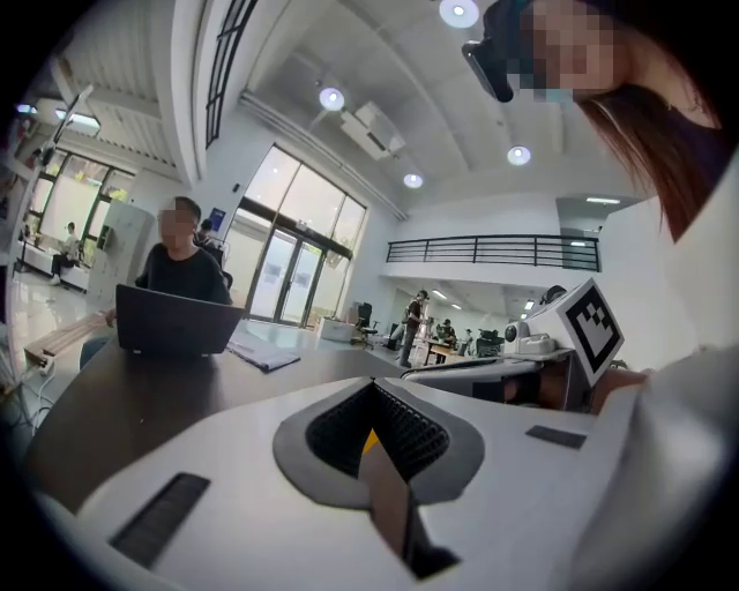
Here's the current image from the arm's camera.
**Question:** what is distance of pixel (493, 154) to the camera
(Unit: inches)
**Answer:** roughly 130.4 inches

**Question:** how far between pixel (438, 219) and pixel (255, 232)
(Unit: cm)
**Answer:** roughly 501.9 centimeters

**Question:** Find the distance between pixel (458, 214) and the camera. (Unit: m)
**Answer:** roughly 4.521 meters

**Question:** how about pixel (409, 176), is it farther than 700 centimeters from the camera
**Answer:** no

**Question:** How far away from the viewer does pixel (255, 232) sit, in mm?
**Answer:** roughly 3427 millimeters

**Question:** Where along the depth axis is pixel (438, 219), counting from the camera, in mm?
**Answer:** roughly 4966 millimeters

